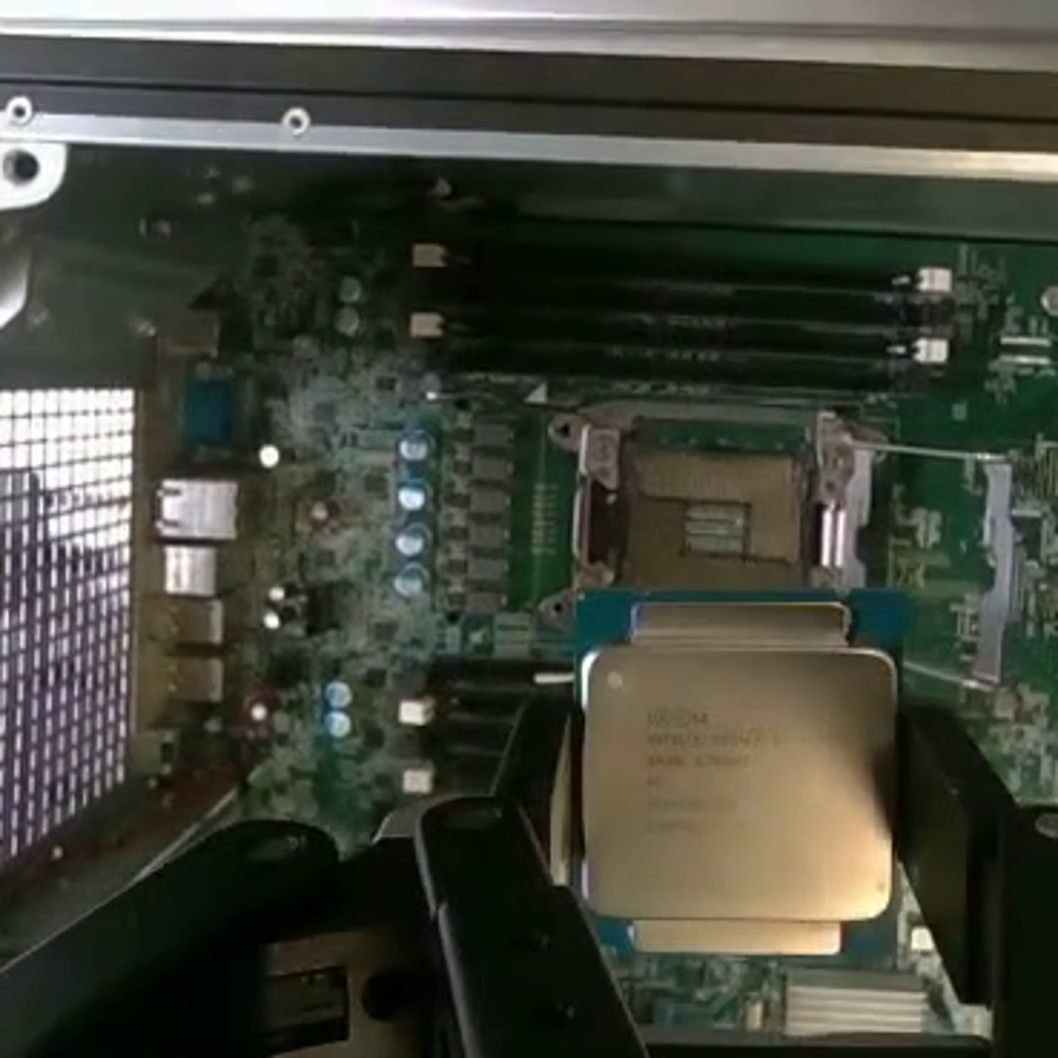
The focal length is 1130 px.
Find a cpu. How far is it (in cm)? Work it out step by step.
Position in the image: (738, 787)
Edge pixels: (731, 952), (735, 600)
Span in pixels = sqrt((735 - 731)^2 + (952 - 600)^2) = 352 px
Physical span: about 4.2 cm
Depth = focal length * physical span / span in pixels = 1130 * 4.2 / 352 = 13.5 cm
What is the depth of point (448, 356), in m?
0.348
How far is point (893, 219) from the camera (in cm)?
31.4
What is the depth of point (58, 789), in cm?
27.5
